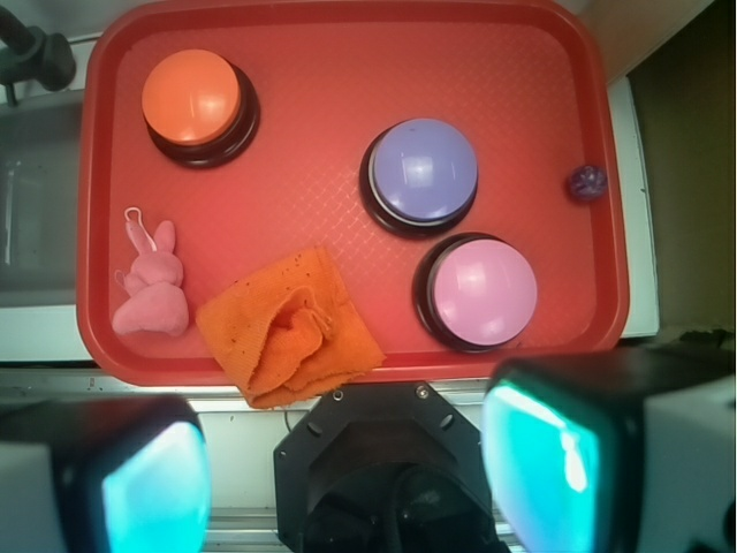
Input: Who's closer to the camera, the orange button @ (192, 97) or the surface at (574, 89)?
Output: orange button @ (192, 97)
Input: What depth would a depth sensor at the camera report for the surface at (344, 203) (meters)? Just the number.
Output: 0.280
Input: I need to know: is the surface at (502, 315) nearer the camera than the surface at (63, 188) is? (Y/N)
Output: Y
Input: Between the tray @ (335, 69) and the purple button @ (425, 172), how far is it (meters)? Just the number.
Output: 0.116
